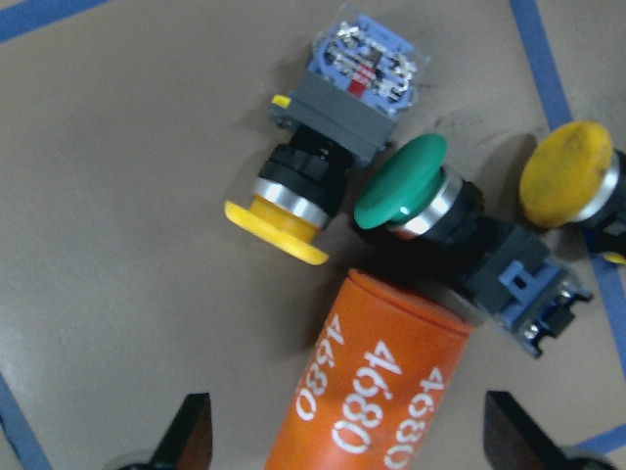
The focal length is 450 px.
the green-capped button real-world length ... 36 mm
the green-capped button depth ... 133 mm
